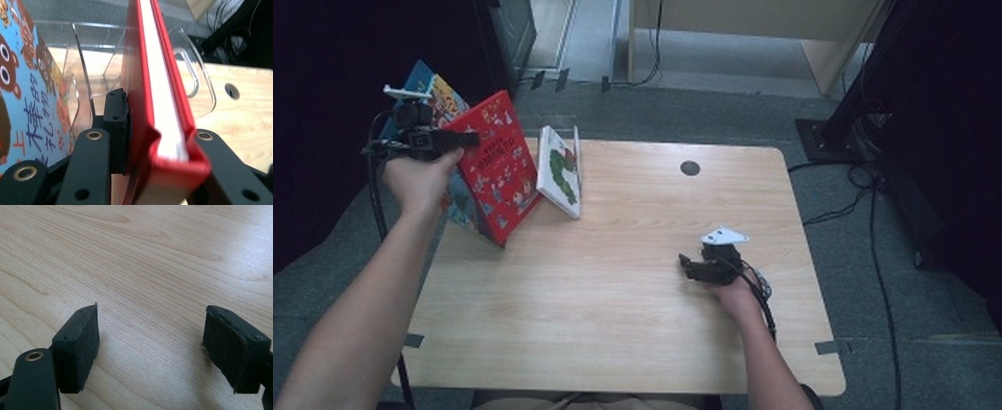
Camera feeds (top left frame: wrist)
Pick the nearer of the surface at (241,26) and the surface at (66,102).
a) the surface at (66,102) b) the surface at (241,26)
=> a)
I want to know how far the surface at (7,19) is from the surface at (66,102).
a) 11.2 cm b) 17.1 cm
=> b)
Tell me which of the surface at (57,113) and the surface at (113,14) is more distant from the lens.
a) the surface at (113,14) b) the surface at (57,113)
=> a)
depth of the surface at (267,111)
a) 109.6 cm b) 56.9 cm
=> b)
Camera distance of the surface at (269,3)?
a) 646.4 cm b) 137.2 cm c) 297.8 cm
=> b)
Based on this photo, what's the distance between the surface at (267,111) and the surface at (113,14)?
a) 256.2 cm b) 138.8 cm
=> b)
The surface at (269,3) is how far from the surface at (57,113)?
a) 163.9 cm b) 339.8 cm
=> a)
